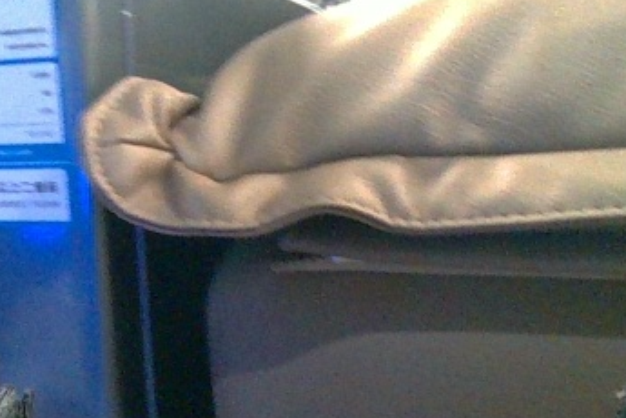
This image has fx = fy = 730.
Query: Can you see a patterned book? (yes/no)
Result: No
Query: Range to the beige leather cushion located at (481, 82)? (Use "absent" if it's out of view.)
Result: 234 millimeters
